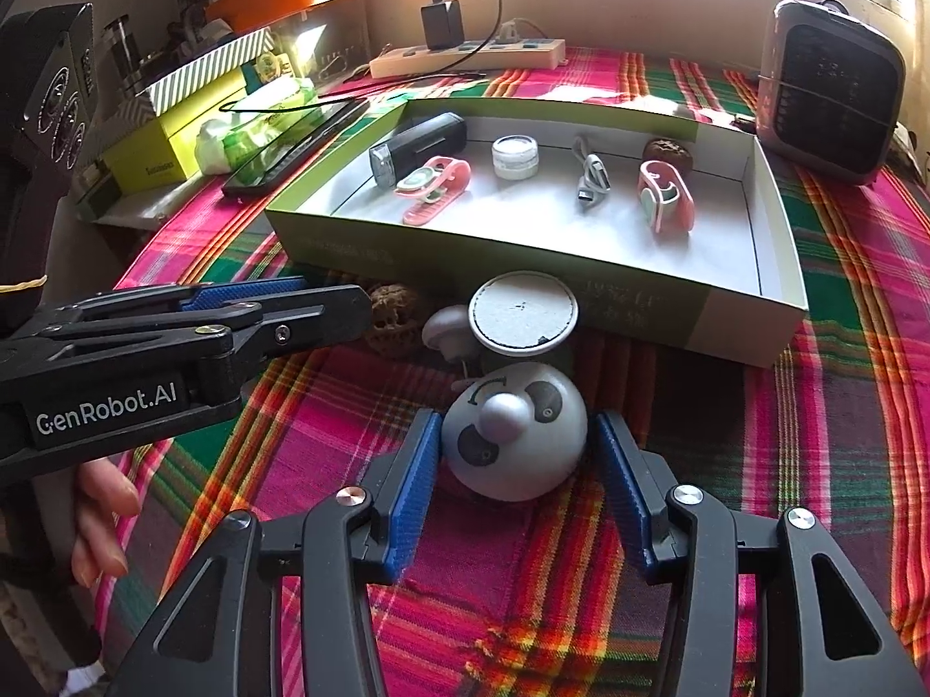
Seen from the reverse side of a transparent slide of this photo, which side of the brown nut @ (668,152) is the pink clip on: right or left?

right

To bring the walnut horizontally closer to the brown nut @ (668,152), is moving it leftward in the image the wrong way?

yes

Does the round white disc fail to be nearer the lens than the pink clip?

no

